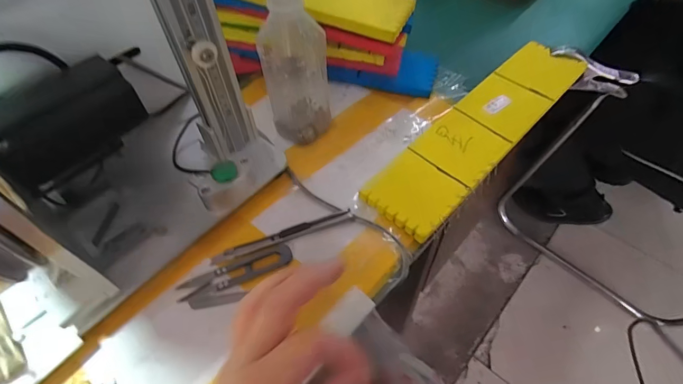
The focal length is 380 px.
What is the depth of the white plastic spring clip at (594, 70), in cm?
47.5
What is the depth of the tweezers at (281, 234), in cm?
34.9
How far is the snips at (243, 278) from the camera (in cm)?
33.2
